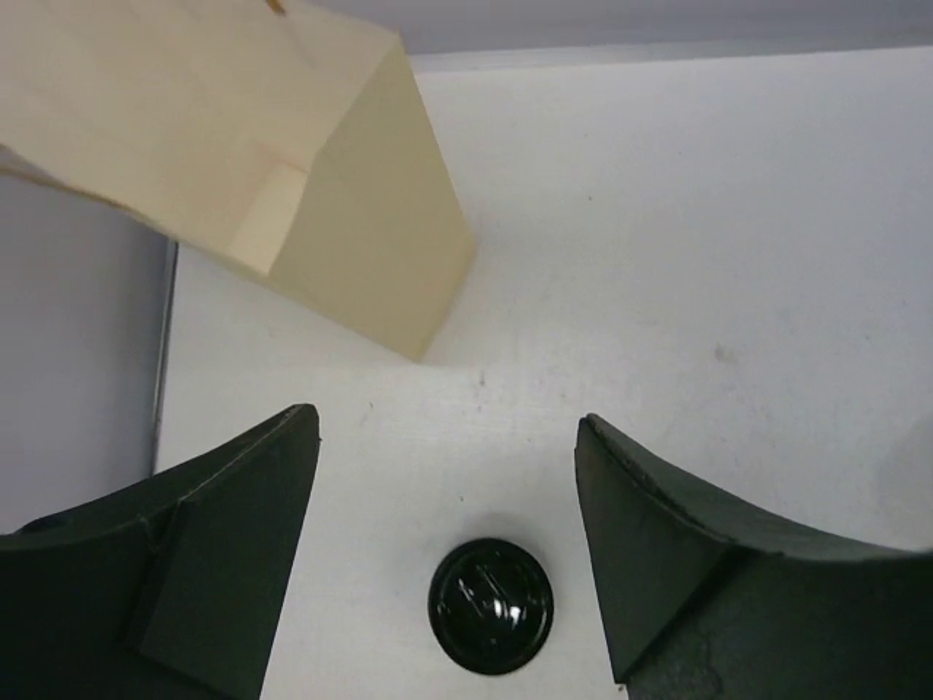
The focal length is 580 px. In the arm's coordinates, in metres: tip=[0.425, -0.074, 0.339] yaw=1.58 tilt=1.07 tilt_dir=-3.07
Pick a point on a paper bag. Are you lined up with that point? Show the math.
Paper bag: pixel (264, 134)
Going straight down, the gripper lands at: (508, 448)
Error right in the picture ≈ -0.193 m
Error up in the picture ≈ 0.247 m
Picture right, in the arm's axes = (cos(yaw), sin(yaw)) = (cos(1.58), sin(1.58)) = (-0.009, 1.000)
Picture up, in the arm's axes = (-sin(yaw), cos(yaw)) = (-1.000, -0.009)
Move = error right × picture right + error up × picture up = -0.193 × (-0.009, 1.000) + 0.247 × (-1.000, -0.009) = (-0.245, -0.195) m
Goal = tip + move = (0.425, -0.074) + (-0.245, -0.195) = (0.180, -0.269) m
Length of the move = √((-0.245)² + (-0.195)²) = 0.313 m
Lined up (within 0.02 m)? 0.313 ≥ 0.02, so no
